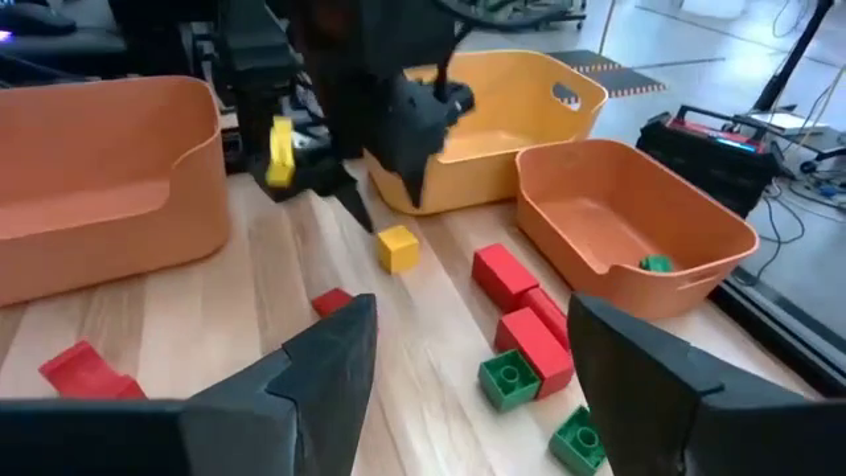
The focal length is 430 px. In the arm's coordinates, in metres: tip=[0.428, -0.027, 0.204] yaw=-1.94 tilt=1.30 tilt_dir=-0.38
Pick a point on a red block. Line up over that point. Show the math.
Red block: at (524, 335)
Where the gripper would land: below the picture
Offset right in the picture ≈ 0.066 m
Offset up in the picture ≈ 0.143 m
Picture right, in the arm's axes = (cos(yaw), sin(yaw)) = (cos(-1.94), sin(-1.94)) = (-0.361, -0.933)
Picture up, in the arm's axes = (-sin(yaw), cos(yaw)) = (0.933, -0.361)
Move = offset right * picture right + offset up * picture up = 0.066 * (-0.361, -0.933) + 0.143 * (0.933, -0.361) = (0.110, -0.113) m
New position = tip + move = (0.428, -0.027) + (0.110, -0.113) = (0.538, -0.140) m
Distance to move = sqrt(0.110^2 + (-0.113)^2) = 0.158 m
Lined up to begin with (within 0.02 m)? 0.158 >= 0.02, so no
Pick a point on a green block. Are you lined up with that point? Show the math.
Green block: at (509, 381)
Where the gripper would land: below the picture
Offset right in the picture ≈ 0.050 m
Offset up in the picture ≈ 0.108 m
Picture right, in the arm's axes = (cos(yaw), sin(yaw)) = (cos(-1.94), sin(-1.94)) = (-0.361, -0.933)
Picture up, in the arm's axes = (-sin(yaw), cos(yaw)) = (0.933, -0.361)
Move = offset right * picture right + offset up * picture up = 0.050 * (-0.361, -0.933) + 0.108 * (0.933, -0.361) = (0.083, -0.086) m
New position = tip + move = (0.428, -0.027) + (0.083, -0.086) = (0.511, -0.113) m
Distance to move = sqrt(0.083^2 + (-0.086)^2) = 0.120 m
Lined up (within 0.02 m)? 0.120 >= 0.02, so no
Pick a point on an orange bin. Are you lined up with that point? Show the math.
Orange bin: at (610, 210)
Where the gripper would land: below the picture
Offset right in the picture ≈ 0.204 m
Offset up in the picture ≈ 0.345 m
Picture right, in the arm's axes = (cos(yaw), sin(yaw)) = (cos(-1.94), sin(-1.94)) = (-0.361, -0.933)
Picture up, in the arm's axes = (-sin(yaw), cos(yaw)) = (0.933, -0.361)
Move = offset right * picture right + offset up * picture up = 0.204 * (-0.361, -0.933) + 0.345 * (0.933, -0.361) = (0.248, -0.315) m
New position = tip + move = (0.428, -0.027) + (0.248, -0.315) = (0.676, -0.342) m
Distance to move = sqrt(0.248^2 + (-0.315)^2) = 0.401 m
Lined up (within 0.02 m)? 0.401 >= 0.02, so no
